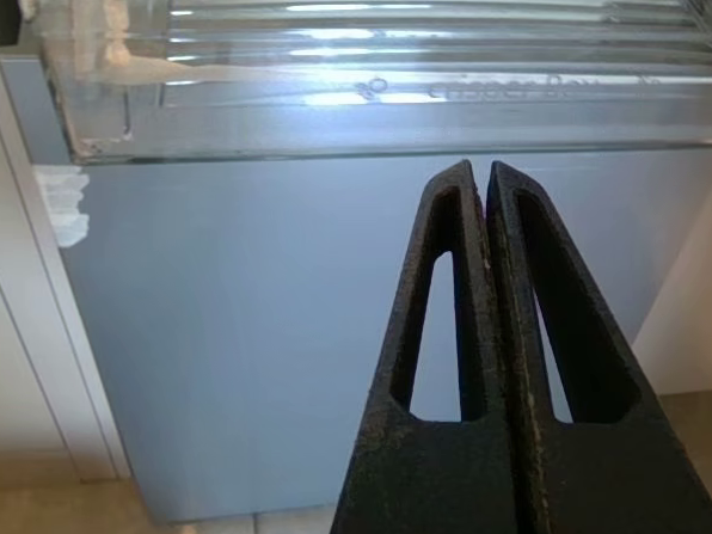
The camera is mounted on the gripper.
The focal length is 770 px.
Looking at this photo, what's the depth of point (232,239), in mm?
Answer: That's 694 mm.
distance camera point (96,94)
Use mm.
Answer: Approximately 404 mm.
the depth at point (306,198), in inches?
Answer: That's 26.3 in.
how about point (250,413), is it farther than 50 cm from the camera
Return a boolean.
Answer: true
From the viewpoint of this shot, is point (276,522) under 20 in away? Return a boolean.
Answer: false
